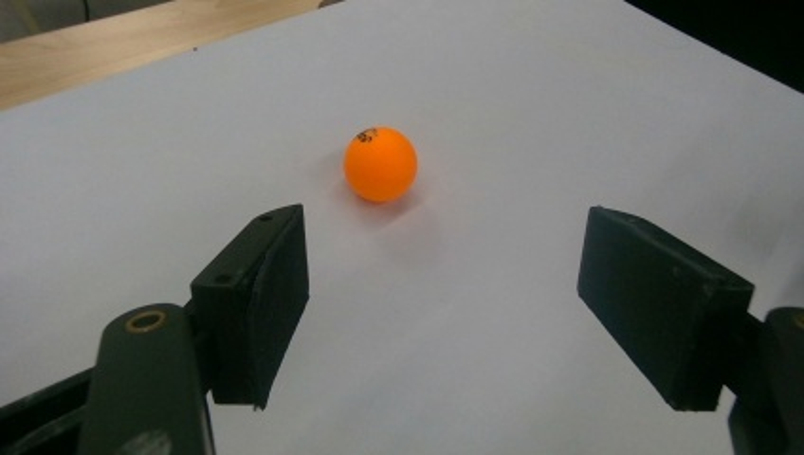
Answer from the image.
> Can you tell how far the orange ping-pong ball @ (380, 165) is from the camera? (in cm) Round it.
It's 21 cm away.
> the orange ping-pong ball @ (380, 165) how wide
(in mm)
Maybe 38 mm.
